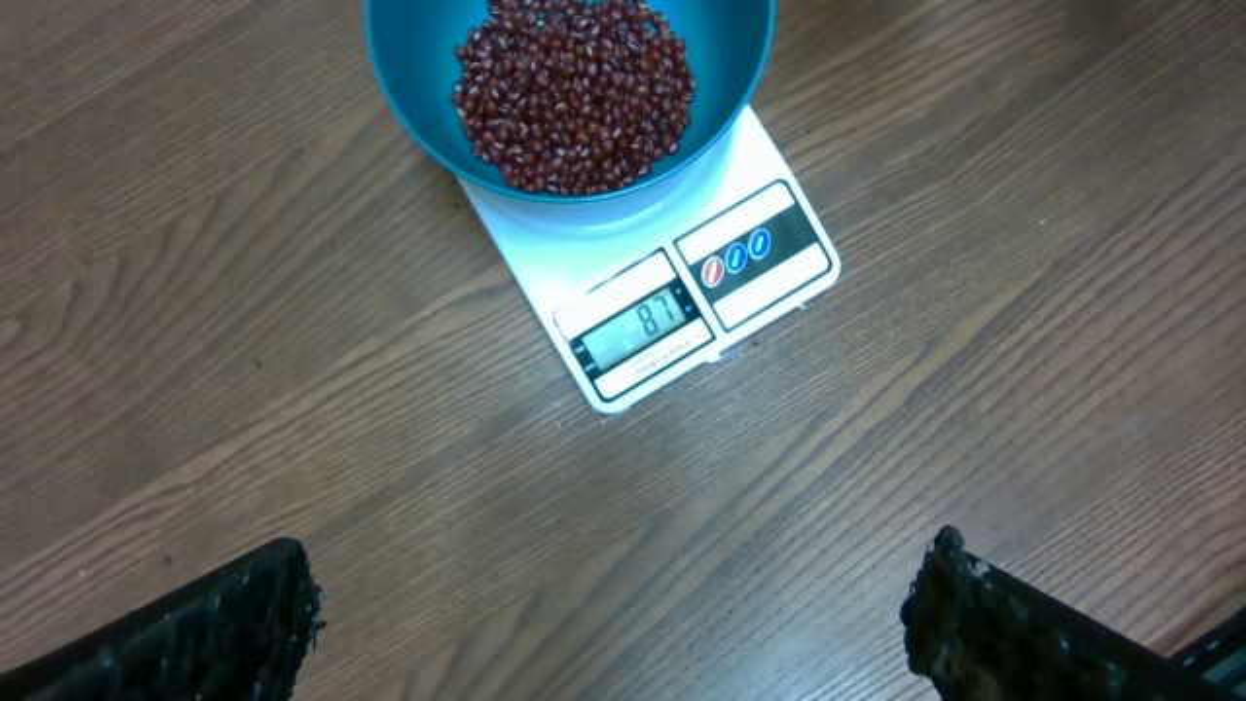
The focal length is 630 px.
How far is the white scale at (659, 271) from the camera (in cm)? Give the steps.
Actual size ≈ 15.3 cm
Opposite edges: (532, 303), (786, 161)
Size in the image = √((786 - 532)² + (303 - 161)²) = 291 px
Depth = focal length · actual size / size in the image = 630 · 15.3 / 291 = 33.1 cm
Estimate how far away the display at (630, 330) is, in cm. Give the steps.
Actual size ≈ 5.1 cm
Opposite edges: (592, 354), (676, 304)
Size in the image = √((676 - 592)² + (354 - 304)²) = 98 px
Depth = focal length · actual size / size in the image = 630 · 5.1 / 98 = 32.8 cm
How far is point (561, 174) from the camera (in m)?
0.300
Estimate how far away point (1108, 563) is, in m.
0.337
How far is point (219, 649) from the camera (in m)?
0.075
